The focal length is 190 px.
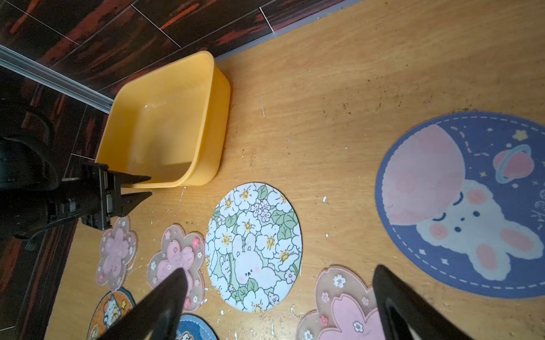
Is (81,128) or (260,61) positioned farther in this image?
(81,128)

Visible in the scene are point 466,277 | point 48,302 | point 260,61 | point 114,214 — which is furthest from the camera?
point 48,302

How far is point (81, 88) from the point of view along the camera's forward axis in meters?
0.63

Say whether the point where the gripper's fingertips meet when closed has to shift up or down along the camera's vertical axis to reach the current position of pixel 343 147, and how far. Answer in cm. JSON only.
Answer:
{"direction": "up", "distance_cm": 8.0}

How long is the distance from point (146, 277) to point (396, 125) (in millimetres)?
508

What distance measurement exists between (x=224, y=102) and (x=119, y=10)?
0.919ft

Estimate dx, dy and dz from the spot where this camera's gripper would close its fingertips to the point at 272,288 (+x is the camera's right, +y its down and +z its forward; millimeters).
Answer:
(-2, 106, 173)

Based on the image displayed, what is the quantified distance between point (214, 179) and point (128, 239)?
0.27m

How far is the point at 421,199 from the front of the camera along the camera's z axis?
216 millimetres

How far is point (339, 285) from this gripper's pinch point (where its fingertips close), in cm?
17.9

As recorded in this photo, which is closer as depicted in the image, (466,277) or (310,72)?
(466,277)

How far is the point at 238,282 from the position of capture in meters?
0.29

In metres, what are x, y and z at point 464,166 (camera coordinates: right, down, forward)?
(0.208, -0.003, 0.207)

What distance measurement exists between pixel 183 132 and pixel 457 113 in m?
0.48

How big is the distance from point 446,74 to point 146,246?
22.85 inches

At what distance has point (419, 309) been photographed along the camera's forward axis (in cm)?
6.8

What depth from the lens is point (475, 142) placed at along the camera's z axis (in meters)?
0.21

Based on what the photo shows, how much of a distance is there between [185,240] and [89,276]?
34.5 centimetres

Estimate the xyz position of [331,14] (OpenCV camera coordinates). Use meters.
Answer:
(0.104, -0.255, 0.336)

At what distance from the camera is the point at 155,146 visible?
47.5 centimetres

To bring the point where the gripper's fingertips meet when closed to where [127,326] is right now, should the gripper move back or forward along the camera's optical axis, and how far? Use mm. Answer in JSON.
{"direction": "back", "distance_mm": 31}

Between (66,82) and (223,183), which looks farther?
(66,82)

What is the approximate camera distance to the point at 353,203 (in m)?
0.25

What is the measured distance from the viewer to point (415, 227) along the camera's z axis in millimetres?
213

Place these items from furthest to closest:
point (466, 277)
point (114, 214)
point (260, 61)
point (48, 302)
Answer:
point (48, 302), point (260, 61), point (114, 214), point (466, 277)

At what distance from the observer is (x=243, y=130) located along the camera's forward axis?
36.2 centimetres

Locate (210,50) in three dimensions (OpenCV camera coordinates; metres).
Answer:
(-0.152, -0.272, 0.467)
